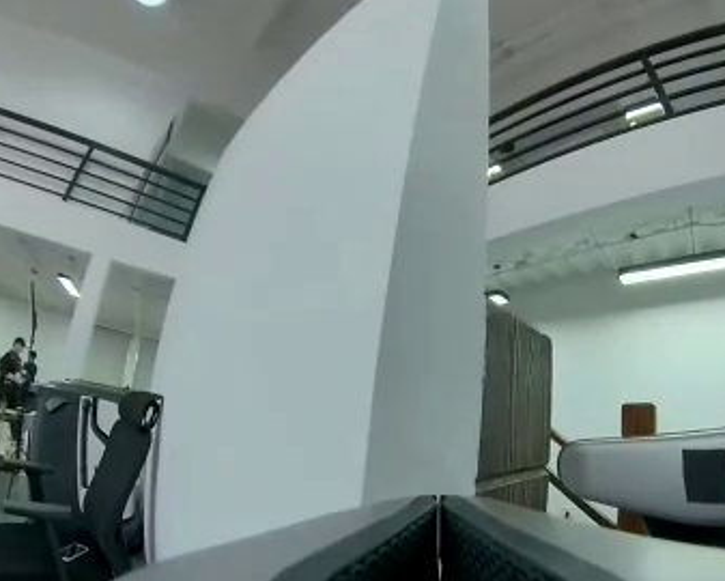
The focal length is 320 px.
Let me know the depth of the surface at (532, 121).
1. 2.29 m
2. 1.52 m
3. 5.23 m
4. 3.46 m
1
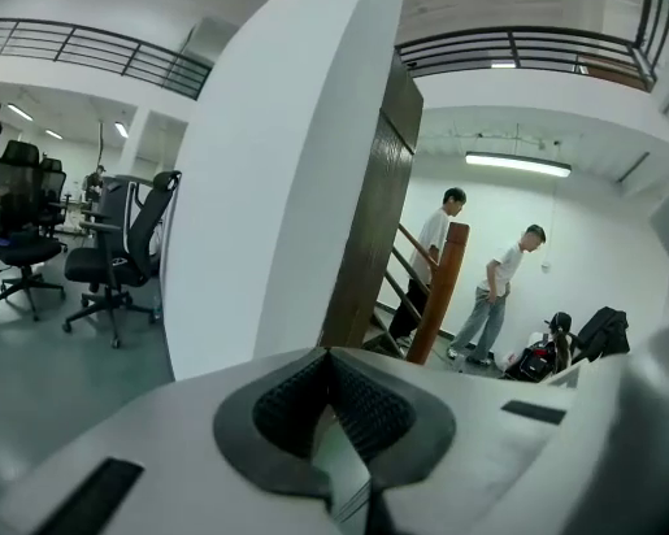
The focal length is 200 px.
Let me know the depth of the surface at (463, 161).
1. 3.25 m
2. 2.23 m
2
